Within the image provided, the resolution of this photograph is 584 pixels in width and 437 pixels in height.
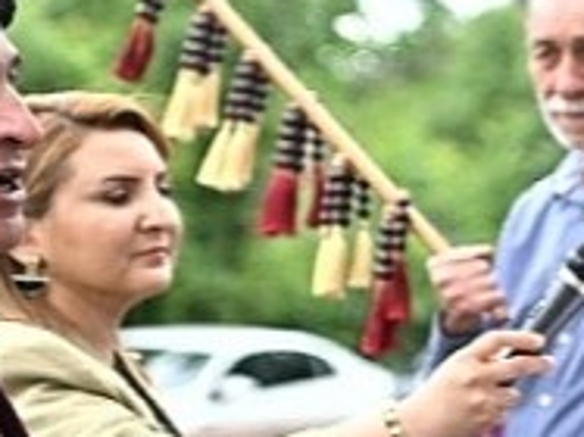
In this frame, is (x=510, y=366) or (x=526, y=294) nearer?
(x=510, y=366)

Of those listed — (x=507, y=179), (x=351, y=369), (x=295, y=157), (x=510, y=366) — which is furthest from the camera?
(x=507, y=179)

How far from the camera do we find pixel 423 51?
40847mm

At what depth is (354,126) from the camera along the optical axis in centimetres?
3602

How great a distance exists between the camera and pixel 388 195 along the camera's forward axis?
4.93m

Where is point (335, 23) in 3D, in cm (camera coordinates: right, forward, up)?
(49, 3398, 218)

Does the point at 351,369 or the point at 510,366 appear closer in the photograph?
the point at 510,366

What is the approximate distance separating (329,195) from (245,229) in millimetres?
25901

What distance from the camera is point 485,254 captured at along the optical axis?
5234 millimetres

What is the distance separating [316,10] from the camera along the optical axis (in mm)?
33463

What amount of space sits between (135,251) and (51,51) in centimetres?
2498

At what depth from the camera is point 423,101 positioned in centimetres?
3743

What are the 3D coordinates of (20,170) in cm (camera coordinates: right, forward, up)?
(-29, 323, 5)

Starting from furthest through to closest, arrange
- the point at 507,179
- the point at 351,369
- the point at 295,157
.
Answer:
the point at 507,179
the point at 351,369
the point at 295,157

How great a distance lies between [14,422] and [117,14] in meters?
29.9

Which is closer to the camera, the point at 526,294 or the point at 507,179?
the point at 526,294

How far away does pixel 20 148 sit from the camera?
3.21 m

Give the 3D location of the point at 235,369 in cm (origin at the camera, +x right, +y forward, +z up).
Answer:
(-43, 2369, -118)

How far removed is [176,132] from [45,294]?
0.75 meters

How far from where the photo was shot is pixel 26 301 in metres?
4.37

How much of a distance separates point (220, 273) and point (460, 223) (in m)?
2.51

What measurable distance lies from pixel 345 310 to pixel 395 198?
26522 mm

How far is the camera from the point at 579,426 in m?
5.67
